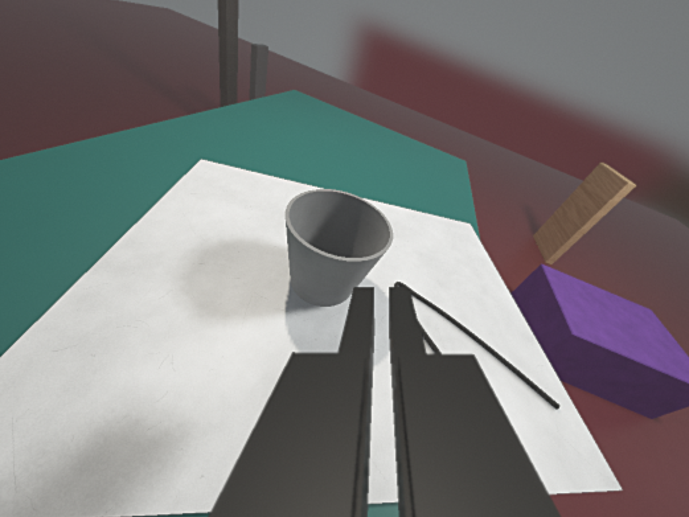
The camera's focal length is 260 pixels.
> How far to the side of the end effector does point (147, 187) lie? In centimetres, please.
Left by 25.8 cm
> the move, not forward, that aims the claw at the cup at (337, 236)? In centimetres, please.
Left by 4.5 cm / up by 0.5 cm
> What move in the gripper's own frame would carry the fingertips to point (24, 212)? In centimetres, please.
Left by 30.4 cm / up by 3.5 cm / forward by 8.9 cm
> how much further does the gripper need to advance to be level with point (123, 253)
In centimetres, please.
Around 8.4 cm
